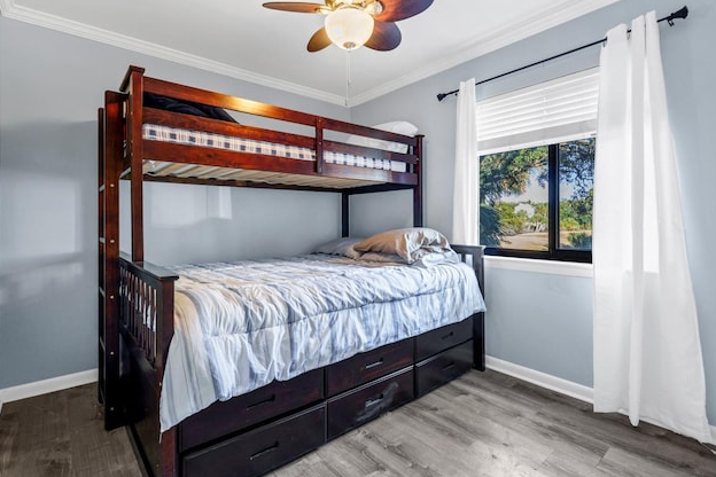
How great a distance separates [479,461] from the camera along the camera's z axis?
1.66m

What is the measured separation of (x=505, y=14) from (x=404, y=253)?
5.44ft

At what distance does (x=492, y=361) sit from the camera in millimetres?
2714

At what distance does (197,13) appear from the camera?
227cm

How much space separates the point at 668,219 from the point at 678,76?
0.74 m

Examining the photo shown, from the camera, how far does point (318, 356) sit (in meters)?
1.67

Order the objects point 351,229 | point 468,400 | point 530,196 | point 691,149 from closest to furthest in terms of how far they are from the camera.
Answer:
point 691,149 < point 468,400 < point 530,196 < point 351,229

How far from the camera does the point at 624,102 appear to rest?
77.6 inches

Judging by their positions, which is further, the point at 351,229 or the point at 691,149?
the point at 351,229

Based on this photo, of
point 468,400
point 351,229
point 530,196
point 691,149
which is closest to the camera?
point 691,149

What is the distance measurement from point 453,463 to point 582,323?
4.04 feet

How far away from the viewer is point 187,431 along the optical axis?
1.34 meters

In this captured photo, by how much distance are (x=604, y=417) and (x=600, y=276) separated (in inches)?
30.8

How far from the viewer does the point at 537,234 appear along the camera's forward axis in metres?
2.57

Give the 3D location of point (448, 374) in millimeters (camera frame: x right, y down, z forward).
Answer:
(603, 910, 2446)

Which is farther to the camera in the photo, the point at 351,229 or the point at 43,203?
the point at 351,229

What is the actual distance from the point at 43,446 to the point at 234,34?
2634 mm

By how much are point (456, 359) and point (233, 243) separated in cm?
199

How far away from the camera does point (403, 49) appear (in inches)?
109

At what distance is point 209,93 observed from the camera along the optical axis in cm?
190

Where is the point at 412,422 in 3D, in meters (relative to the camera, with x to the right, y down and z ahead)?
(0.30, 1.00, 1.98)

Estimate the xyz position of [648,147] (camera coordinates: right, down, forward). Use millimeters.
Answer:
(1508, -473, 1903)

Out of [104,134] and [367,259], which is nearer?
[104,134]
